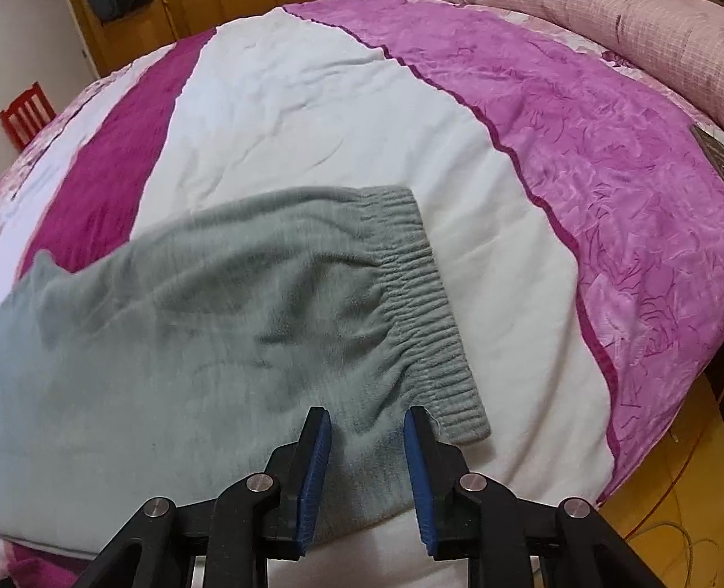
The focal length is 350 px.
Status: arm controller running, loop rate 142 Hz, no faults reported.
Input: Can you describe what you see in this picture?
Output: A grey garment with a gathered elastic edge lies on a bed with a white, pink and magenta cover, with two black gripper fingers in front of it.
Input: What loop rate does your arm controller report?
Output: 142 Hz
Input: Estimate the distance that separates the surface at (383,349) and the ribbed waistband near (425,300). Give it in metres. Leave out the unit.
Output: 0.025
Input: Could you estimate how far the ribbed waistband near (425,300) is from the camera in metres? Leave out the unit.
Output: 0.134
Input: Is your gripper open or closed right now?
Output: It's open.
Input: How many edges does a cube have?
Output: A cube has twelve edges.
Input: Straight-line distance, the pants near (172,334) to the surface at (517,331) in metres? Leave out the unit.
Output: 0.163
